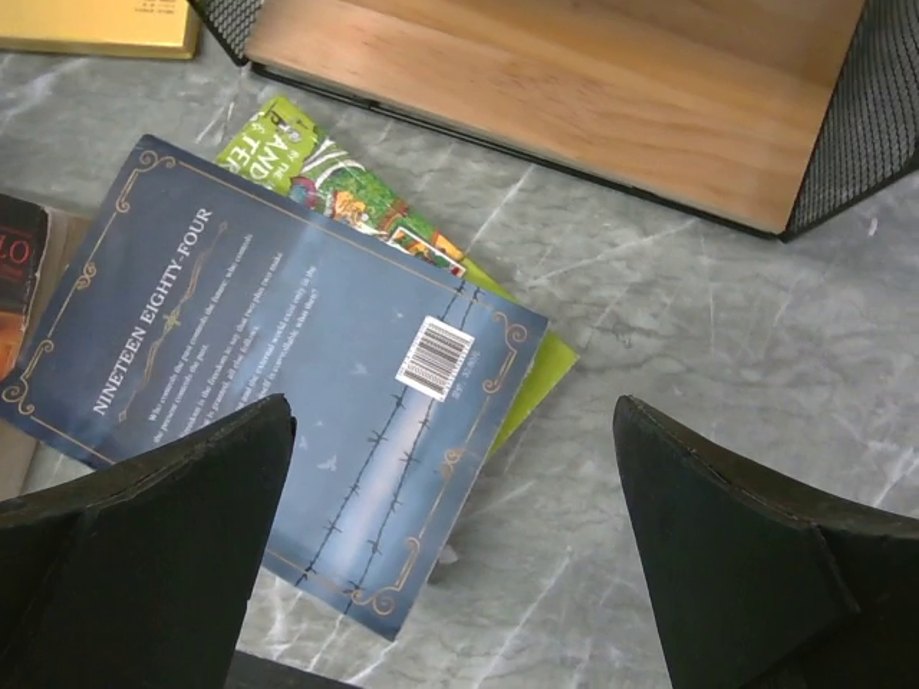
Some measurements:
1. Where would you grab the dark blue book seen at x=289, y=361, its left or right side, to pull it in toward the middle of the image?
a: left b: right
b
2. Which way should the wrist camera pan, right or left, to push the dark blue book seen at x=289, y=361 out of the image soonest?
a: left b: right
b
